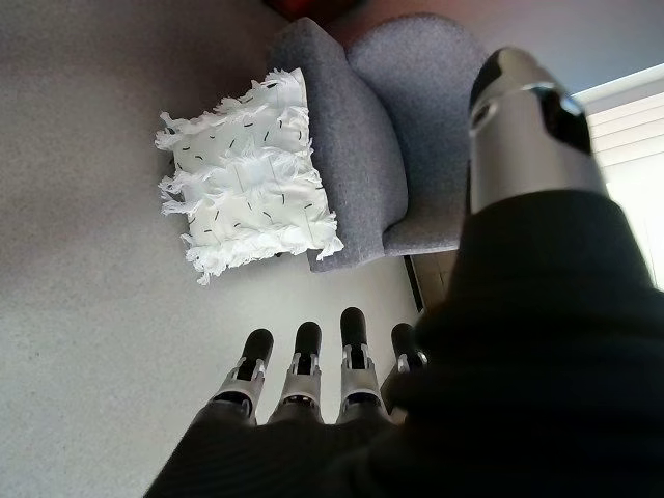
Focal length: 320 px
Relative to the camera, the cushion at x=244, y=171 sits at a depth of 69.9 centimeters.
Seen from the camera, the spot at pixel x=388, y=375 lies at a depth of 169.3 centimeters.
Between the spot at pixel x=48, y=472 and the spot at pixel x=86, y=203, the greater distance from the camera belongs to the spot at pixel x=86, y=203.
